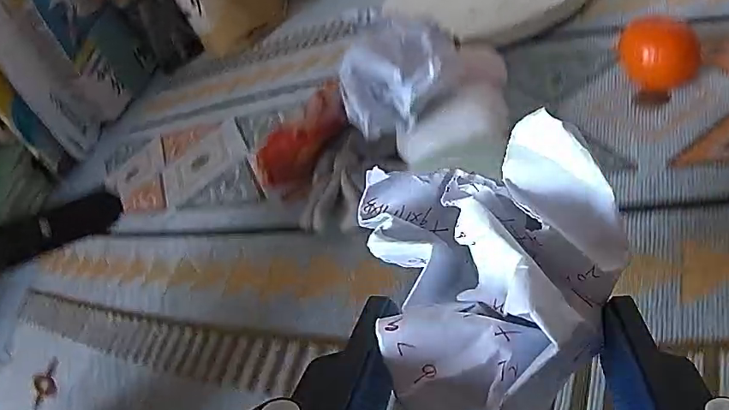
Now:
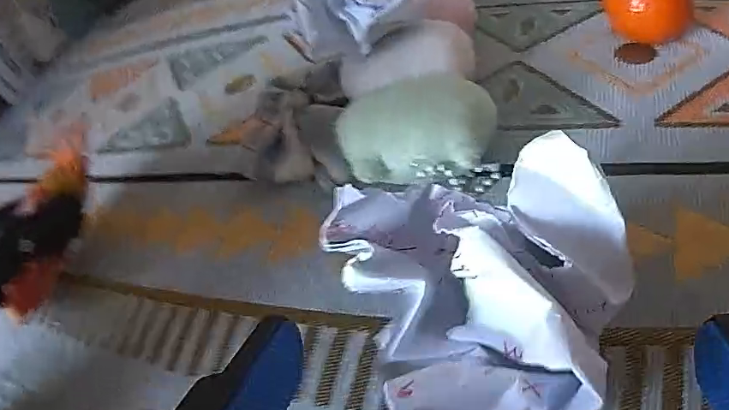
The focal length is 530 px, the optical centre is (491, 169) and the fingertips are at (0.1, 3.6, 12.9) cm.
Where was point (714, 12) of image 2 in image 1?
[722, 52]
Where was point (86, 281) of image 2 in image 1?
[174, 323]
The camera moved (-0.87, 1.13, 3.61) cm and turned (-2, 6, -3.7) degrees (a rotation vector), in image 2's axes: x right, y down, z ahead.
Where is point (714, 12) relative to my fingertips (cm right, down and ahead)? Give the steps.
Same point in image 1: (722, 52)
Lens distortion: noticeable, but triangulation still works here
Without the rotation = (722, 52) rotated by (2, -6, 3.7) degrees = (667, 50)
Disparity in x = 667 - 714 = -47 px
Pixels from centre = 667 - 491 = 176 px
Depth = (focal length * move right - pixels from centre * move ahead) / disparity = (530 * (-0.87) - 176 * 3.61) / (-47) = (-461.1 - 635.36) / (-47) = -1096.46 / (-47) = 23.3 cm
Right of the camera ~ 10.9 cm
Down from the camera ~ -7.7 cm
Offset = (right, down, depth) - fingertips = (10.9, -7.7, 23.3) - (0.1, 3.6, 12.9) = (10.8, -11.3, 10.4) cm
Between the fingers? no
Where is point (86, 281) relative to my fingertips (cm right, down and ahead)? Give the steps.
Same point in image 1: (174, 323)
Lens distortion: too large to triangulate
Estimated depth ~ 19.4 cm
Right of the camera ~ -19.4 cm
Down from the camera ~ 5.4 cm
Offset = (right, down, depth) - fingertips = (-19.4, 5.4, 19.4) - (0.1, 3.6, 12.9) = (-19.5, 1.8, 6.5) cm
Between the fingers? no
